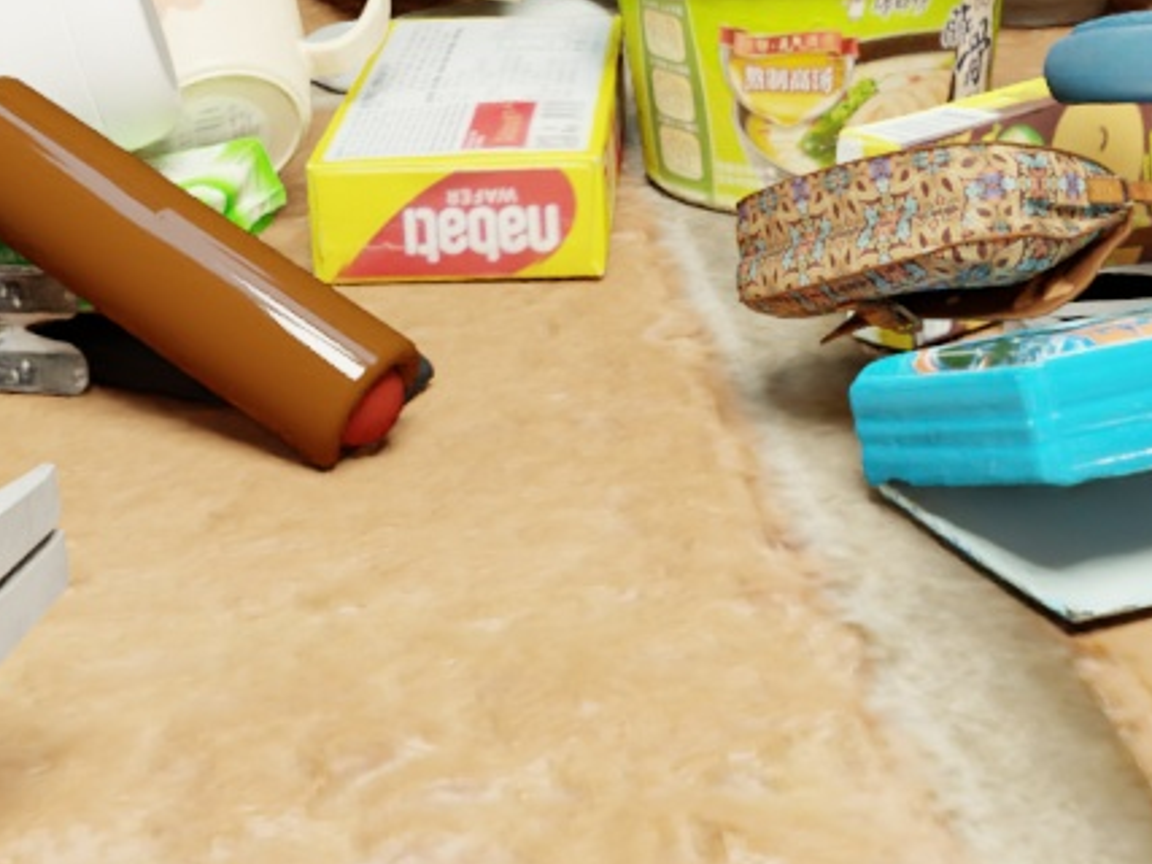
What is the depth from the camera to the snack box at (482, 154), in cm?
85.2
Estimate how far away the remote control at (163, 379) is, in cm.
69.4
